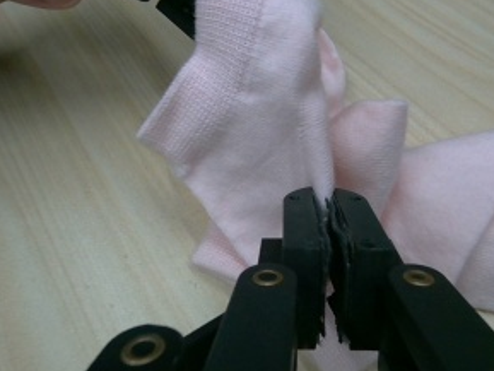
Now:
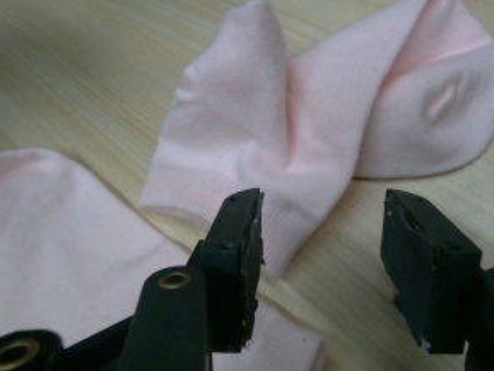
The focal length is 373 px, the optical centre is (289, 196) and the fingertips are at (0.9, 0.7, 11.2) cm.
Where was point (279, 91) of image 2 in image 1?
[386, 193]
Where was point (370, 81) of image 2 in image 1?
[482, 209]
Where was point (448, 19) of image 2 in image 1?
out of view
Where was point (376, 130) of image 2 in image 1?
[475, 260]
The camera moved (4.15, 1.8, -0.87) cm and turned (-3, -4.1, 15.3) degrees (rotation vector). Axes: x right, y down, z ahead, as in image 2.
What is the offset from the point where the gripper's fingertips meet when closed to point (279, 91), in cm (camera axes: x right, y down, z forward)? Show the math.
Same point in image 1: (386, 193)
Lens distortion: small
Corrected for the turn = (386, 193) rotated by (3, 4.1, -15.3) degrees = (408, 144)
Shift in x = 408 − 279 = 129 px
Pixels from centre = 408 − 289 = 119 px
Depth = (focal length × move right − pixels from centre × move ahead) / shift = (373 × 4.15 − 119 × (-0.87)) / 129 = (1547.95 − (-103.53)) / 129 = 1651.48 / 129 = 12.8 cm
Right of the camera = (x − centre x) × depth / focal length = (279 − 289) × 12.8 / 373 = -0.3 cm
Down from the camera = (y − centre y) × depth / focal length = (91 − 196) × 12.8 / 373 = -3.6 cm
From the fingertips = (right, down, depth) − fingertips = (-0.3, -3.6, 12.8) − (0.9, 0.7, 11.2) = (-1.2, -4.3, 1.6) cm
Would closing now pinch that exact spot? no
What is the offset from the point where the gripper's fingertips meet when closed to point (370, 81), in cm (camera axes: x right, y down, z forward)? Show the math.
Same point in image 1: (482, 209)
Lens distortion: small
Corrected for the turn = (482, 209) rotated by (3, 4.1, -15.3) degrees = (511, 133)
Shift in x = 511 − 370 = 141 px
Pixels from centre = 511 − 289 = 222 px
Depth = (focal length × move right − pixels from centre × move ahead) / shift = (373 × 4.15 − 222 × (-0.87)) / 141 = (1547.95 − (-193.14)) / 141 = 1741.09 / 141 = 12.3 cm
Right of the camera = (x − centre x) × depth / focal length = (370 − 289) × 12.3 / 373 = 2.7 cm
Down from the camera = (y − centre y) × depth / focal length = (81 − 196) × 12.3 / 373 = -3.8 cm
From the fingertips = (right, down, depth) − fingertips = (2.7, -3.8, 12.3) − (0.9, 0.7, 11.2) = (1.8, -4.5, 1.1) cm
Would closing now pinch that exact spot? no
